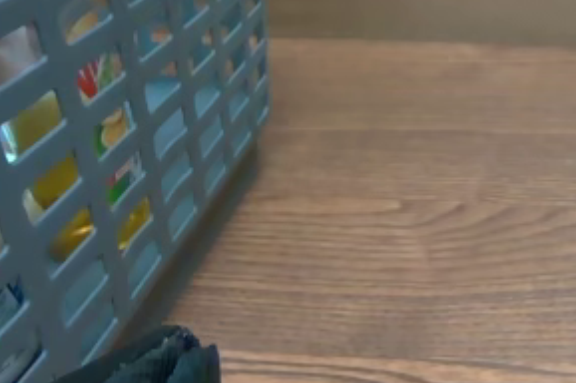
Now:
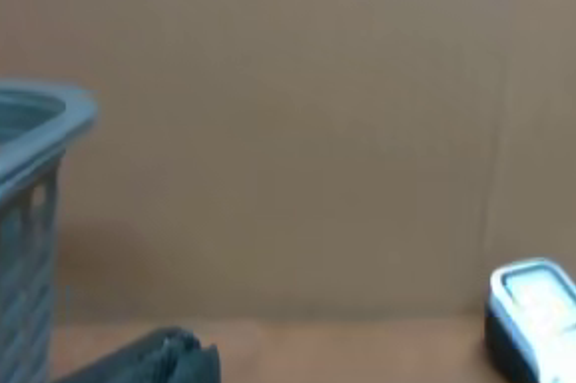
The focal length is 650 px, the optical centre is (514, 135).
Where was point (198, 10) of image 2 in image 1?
out of view
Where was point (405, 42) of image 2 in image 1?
out of view
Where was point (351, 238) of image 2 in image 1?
out of view
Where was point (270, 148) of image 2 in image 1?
out of view
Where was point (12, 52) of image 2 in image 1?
out of view
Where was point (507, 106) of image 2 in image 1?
out of view
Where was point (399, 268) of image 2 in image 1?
out of view
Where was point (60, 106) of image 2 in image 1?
out of view
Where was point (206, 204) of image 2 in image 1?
out of view
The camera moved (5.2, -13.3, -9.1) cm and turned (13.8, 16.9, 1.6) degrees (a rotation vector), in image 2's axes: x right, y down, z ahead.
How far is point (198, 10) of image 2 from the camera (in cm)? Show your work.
Same point in image 1: out of view, so can't triangulate
Depth: about 59.3 cm
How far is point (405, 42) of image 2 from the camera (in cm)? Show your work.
Same point in image 1: out of view, so can't triangulate
Depth: about 64.0 cm
